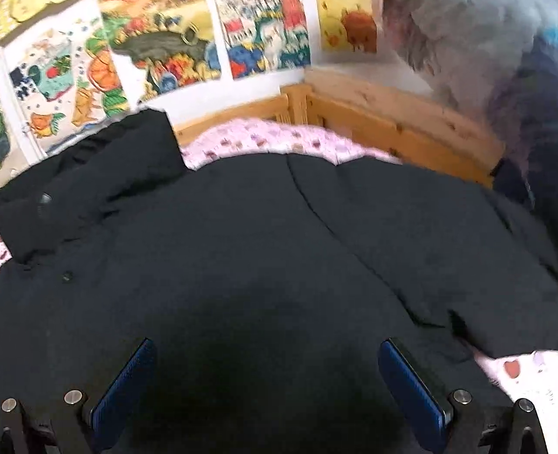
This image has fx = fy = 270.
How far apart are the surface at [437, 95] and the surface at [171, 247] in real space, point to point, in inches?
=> About 21.7 in.
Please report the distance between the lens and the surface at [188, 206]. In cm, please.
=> About 21.5 cm.
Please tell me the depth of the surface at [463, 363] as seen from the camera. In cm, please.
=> About 12.4 cm.
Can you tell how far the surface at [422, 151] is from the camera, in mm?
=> About 445 mm.
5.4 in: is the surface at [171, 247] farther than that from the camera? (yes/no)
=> Yes.
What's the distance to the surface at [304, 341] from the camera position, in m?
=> About 0.141 m.
